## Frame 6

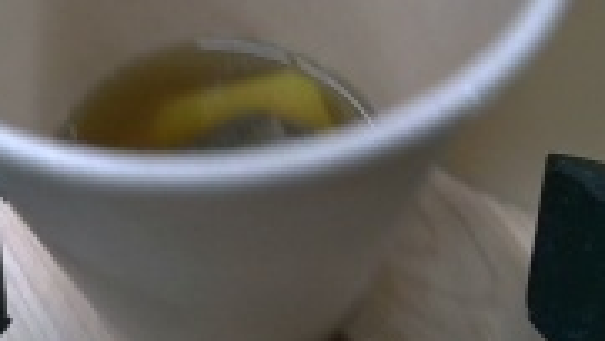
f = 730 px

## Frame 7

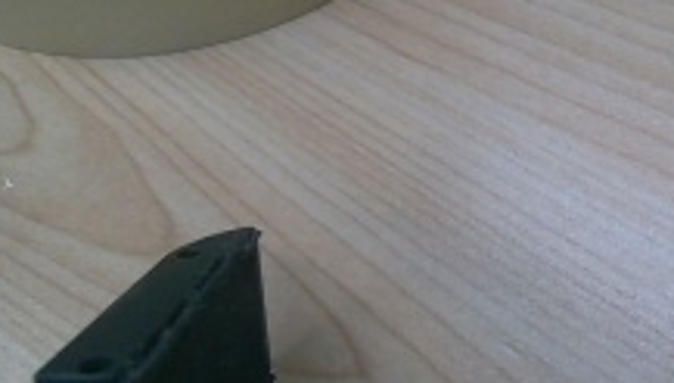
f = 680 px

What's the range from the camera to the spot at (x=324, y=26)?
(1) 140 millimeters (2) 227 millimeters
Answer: 1
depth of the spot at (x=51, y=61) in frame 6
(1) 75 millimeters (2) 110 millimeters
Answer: 2
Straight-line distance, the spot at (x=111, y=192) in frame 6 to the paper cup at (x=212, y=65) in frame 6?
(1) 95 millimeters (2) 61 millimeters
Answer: 2
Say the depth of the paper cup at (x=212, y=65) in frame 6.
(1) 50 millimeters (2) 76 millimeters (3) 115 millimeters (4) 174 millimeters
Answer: 3
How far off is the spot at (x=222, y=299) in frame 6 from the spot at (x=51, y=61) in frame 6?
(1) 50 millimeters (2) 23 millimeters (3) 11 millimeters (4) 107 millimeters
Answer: 1
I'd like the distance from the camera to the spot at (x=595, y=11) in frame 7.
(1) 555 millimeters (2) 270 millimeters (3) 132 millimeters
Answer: 3
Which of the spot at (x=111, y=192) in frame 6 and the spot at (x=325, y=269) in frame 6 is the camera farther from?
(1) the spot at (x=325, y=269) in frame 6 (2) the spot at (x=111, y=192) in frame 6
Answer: 1
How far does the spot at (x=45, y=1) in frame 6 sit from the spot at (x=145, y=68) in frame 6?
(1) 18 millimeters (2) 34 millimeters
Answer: 1
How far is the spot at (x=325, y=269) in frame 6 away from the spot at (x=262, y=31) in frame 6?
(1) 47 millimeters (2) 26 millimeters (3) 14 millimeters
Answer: 1
